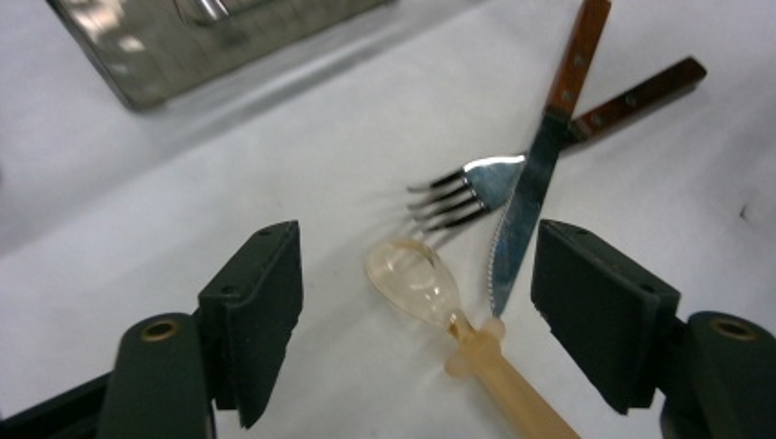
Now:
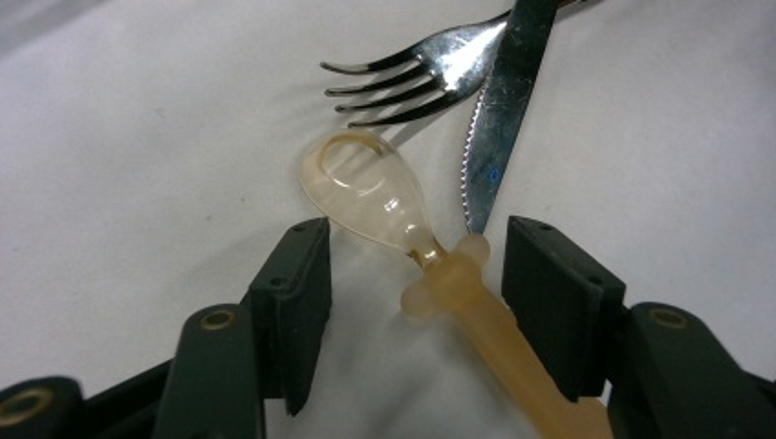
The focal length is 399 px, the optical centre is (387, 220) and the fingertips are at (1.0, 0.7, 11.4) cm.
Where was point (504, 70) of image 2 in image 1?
[521, 195]
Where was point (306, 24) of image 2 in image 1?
[385, 148]
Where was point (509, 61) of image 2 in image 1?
[525, 189]
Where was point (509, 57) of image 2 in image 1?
[523, 187]
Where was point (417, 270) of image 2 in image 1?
[453, 341]
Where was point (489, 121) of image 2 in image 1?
[508, 233]
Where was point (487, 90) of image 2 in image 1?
[509, 209]
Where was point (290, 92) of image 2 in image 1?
[370, 198]
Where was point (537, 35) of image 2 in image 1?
[544, 172]
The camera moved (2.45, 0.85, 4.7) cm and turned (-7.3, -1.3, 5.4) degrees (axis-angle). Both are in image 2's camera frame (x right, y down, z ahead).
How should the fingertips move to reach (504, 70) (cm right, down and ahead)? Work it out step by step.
In image 1: (521, 195)
Lens distortion: small
Corrected for the turn = (521, 195) rotated by (7.3, 1.3, -5.4) degrees = (528, 130)
Disparity in y = 130 - 70 = 60 px
Pixels from centre = 130 - 220 = -90 px
Depth = (focal length · move down - pixels from centre · move ahead) / disparity = (399 · 0.85 - (-90) · 4.7) / 60 = (339.15 - (-423)) / 60 = 762.15 / 60 = 12.7 cm
Right of the camera = (x - centre x) · depth / focal length = (504 - 387) · 12.7 / 399 = 3.7 cm
Down from the camera = (y - centre y) · depth / focal length = (70 - 220) · 12.7 / 399 = -4.8 cm
Offset = (right, down, depth) - fingertips = (3.7, -4.8, 12.7) - (1.0, 0.7, 11.4) = (2.7, -5.5, 1.3) cm
Is that point where the fingertips would close? no
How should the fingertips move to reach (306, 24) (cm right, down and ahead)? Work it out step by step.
In image 1: (385, 148)
Lens distortion: small
Corrected for the turn = (385, 148) rotated by (7.3, 1.3, -5.4) degrees = (385, 94)
Disparity in x = 385 - 306 = 79 px
Pixels from centre = 385 - 387 = -2 px
Depth = (focal length · move right - pixels from centre · move ahead) / disparity = (399 · 2.45 - (-2) · 4.7) / 79 = (977.55 - (-9.4)) / 79 = 986.95 / 79 = 12.5 cm
Right of the camera = (x - centre x) · depth / focal length = (306 - 387) · 12.5 / 399 = -2.5 cm
Down from the camera = (y - centre y) · depth / focal length = (24 - 220) · 12.5 / 399 = -6.1 cm
Offset = (right, down, depth) - fingertips = (-2.5, -6.1, 12.5) - (1.0, 0.7, 11.4) = (-3.5, -6.8, 1.1) cm
Is that point where the fingertips would close? no
